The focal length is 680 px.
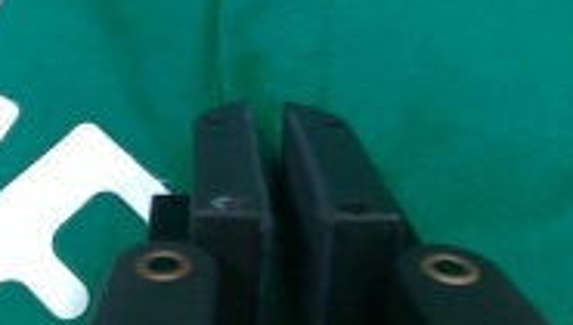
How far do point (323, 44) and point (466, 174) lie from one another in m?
0.028

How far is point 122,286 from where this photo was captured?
0.065 m

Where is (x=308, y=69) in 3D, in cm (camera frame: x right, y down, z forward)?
(0.3, -1.4, 10.3)

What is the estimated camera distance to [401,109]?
10.4cm

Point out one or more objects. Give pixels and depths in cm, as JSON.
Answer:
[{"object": "green cloth", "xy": [503, 1], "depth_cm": 11.8}]

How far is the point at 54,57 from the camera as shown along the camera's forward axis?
4.43 inches

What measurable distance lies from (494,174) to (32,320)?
0.072 metres

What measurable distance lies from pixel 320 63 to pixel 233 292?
1.68 inches

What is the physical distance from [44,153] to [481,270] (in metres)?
0.070

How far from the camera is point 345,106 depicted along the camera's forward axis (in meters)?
0.102

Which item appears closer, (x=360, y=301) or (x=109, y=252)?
(x=360, y=301)

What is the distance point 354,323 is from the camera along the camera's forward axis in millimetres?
77

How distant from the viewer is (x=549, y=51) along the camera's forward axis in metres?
0.115

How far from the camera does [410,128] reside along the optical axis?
10.3cm

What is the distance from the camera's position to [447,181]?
0.102 metres

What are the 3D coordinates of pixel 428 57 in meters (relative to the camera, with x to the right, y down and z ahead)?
(0.022, -0.017, 0.108)

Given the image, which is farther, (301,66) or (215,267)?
(301,66)
